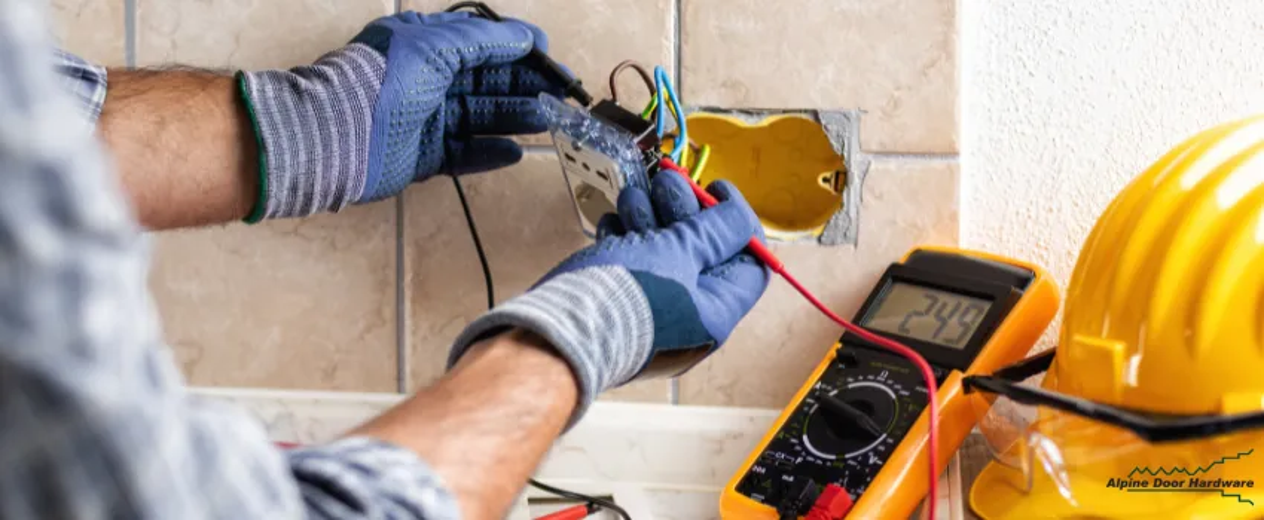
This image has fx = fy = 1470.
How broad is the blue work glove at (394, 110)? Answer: About 0.098 m.
